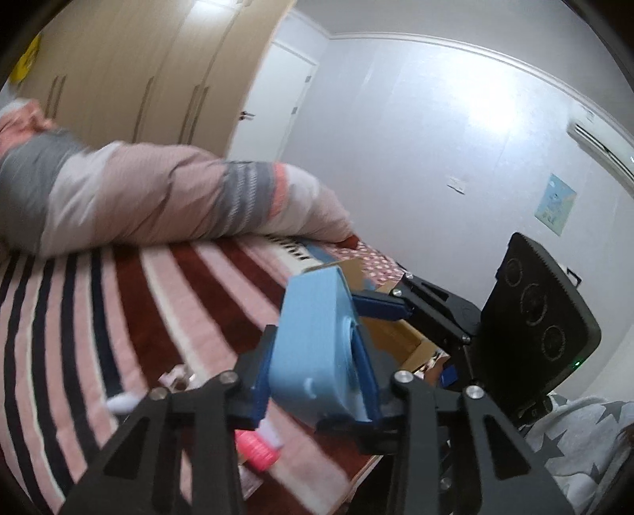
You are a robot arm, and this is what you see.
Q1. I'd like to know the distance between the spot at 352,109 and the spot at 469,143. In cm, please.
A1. 131

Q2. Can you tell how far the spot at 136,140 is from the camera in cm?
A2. 130

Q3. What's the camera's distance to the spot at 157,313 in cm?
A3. 36

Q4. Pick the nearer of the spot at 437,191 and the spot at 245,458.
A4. spot at 245,458

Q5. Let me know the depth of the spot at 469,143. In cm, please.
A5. 155

